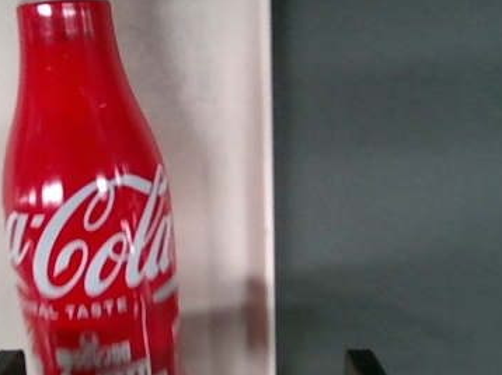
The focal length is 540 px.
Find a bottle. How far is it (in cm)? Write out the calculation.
Position in the image: (84, 192)
Opposite edges: (5, 227), (170, 208)
Span in pixels = sqrt((170 - 5)**2 + (227 - 208)**2) = 166 px
Actual span ~ 4.9 cm
Depth = focal length * actual span / span in pixels = 540 * 4.9 / 166 = 15.9 cm
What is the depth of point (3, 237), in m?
0.206
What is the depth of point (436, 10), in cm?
19.0
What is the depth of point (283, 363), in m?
0.217
